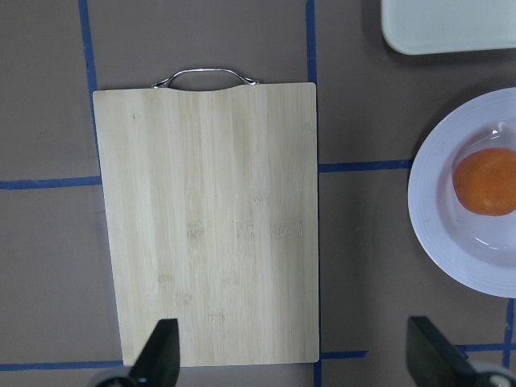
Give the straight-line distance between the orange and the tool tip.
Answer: 12.6 inches
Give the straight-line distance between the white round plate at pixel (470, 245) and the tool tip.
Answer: 14.1 inches
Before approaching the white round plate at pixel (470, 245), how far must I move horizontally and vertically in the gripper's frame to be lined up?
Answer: 9.2 inches to the right / 1.2 inches down
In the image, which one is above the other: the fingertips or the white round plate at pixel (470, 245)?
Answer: the white round plate at pixel (470, 245)
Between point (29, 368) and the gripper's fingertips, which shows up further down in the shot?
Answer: point (29, 368)
